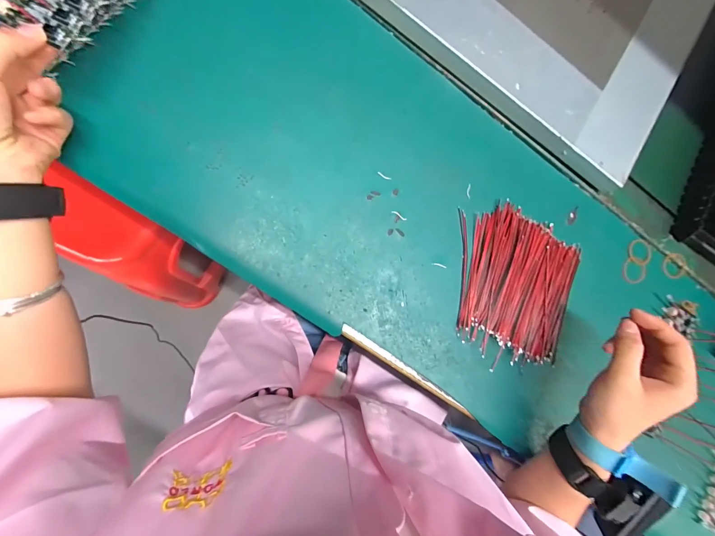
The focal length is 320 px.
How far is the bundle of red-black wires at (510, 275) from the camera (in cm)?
36.2
